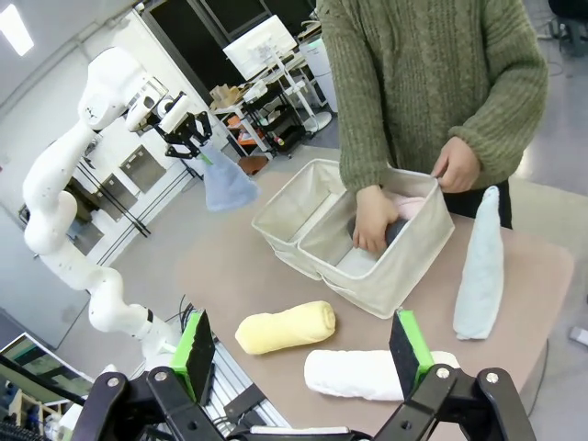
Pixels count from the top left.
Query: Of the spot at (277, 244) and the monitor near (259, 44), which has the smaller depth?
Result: spot at (277, 244)
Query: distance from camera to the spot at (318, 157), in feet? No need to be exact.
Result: 10
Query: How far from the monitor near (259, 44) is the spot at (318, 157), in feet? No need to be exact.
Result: 5
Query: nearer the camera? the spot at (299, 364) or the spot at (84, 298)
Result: spot at (299, 364)
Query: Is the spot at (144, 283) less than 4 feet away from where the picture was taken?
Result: no
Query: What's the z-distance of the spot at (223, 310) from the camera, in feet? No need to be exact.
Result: 3
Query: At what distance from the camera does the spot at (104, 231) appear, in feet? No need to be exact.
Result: 13
